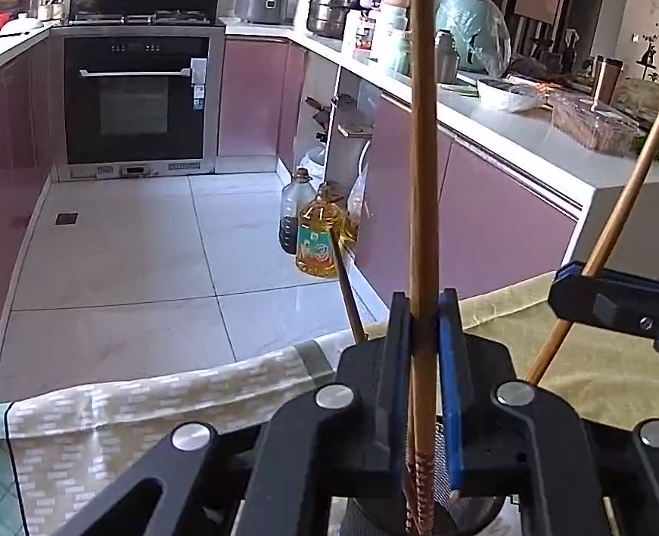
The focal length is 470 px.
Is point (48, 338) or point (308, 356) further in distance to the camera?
point (48, 338)

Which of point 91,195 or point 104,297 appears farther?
point 91,195

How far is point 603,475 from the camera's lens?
0.06m

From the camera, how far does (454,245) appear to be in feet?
3.57

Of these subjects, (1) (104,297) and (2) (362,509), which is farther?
(1) (104,297)

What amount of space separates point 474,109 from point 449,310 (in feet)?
3.42

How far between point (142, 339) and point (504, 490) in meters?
1.48

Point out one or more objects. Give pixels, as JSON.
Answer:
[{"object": "wooden chopstick", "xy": [422, 148]}]

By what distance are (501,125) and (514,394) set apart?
97.9cm

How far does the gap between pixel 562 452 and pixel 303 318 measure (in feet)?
5.06

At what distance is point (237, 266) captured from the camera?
178.8 centimetres

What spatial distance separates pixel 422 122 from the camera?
0.340 feet

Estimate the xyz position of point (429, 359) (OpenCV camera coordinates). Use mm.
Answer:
(24, 23, 112)

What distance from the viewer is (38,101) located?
5.691ft

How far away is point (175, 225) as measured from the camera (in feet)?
6.43

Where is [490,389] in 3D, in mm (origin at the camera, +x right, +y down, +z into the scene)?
(30, 24, 84)

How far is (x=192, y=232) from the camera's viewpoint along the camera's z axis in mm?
1944

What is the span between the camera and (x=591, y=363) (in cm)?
43.6
